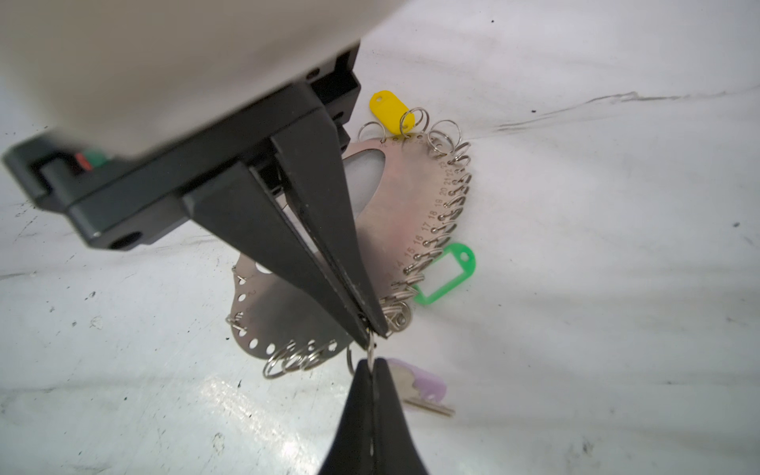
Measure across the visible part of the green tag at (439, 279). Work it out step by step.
Physical size: about 4.7 cm
Endpoints: (417, 302), (469, 249)
Size in the image = sqrt((469 - 417)^2 + (302 - 249)^2) = 74 px
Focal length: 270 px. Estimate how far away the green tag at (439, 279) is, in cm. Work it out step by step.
Distance = focal length * physical size / size in the image = 270 * 4.7 / 74 = 17.1 cm
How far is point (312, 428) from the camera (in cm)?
15.8
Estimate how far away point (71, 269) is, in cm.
22.8
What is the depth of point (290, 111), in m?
0.078
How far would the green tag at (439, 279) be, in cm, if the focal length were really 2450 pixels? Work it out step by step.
Distance = focal length * physical size / size in the image = 2450 * 4.7 / 74 = 155.6 cm
